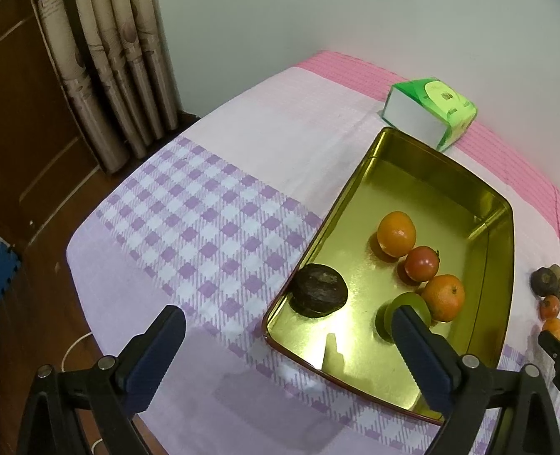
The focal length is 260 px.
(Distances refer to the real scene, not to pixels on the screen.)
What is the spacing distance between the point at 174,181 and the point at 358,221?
0.633 feet

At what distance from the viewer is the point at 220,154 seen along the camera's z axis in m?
0.274

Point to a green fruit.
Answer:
(409, 306)

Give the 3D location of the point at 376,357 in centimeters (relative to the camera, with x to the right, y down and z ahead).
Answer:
(7.6, 10.2, 17.4)

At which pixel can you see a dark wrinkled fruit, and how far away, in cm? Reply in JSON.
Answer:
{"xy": [320, 289], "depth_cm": 17.1}

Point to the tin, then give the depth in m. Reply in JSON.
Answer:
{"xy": [494, 268], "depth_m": 0.193}

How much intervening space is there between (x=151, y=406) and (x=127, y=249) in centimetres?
14.4

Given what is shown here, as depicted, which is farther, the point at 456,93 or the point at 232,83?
the point at 232,83

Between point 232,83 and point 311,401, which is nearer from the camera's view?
point 311,401

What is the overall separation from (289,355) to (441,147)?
0.991ft

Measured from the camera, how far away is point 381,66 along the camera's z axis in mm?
427

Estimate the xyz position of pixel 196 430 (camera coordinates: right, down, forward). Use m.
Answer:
(-0.064, 0.151, 0.140)

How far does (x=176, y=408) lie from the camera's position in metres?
0.148

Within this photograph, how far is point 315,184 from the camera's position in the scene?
0.839 feet

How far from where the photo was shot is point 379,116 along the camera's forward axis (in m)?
0.328

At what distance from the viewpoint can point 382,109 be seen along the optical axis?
31.6cm

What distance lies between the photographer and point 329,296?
0.553 ft

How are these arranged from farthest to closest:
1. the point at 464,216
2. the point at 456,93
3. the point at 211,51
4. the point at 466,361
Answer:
the point at 211,51, the point at 456,93, the point at 464,216, the point at 466,361

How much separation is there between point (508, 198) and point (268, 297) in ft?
1.212

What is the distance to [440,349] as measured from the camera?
6.8 centimetres
